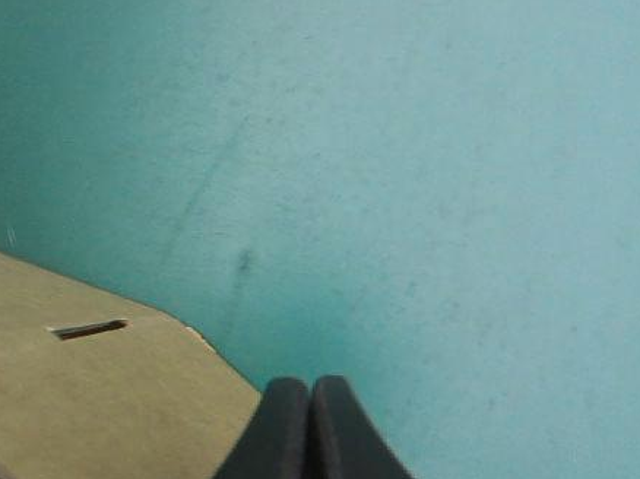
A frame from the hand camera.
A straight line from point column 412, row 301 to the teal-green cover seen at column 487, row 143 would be 7.1 centimeters long.
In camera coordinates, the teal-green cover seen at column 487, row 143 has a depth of 29.7 centimeters.
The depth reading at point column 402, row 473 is 8.9 centimeters.
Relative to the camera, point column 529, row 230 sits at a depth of 29.4 centimeters.
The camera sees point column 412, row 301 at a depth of 29.0 centimeters.
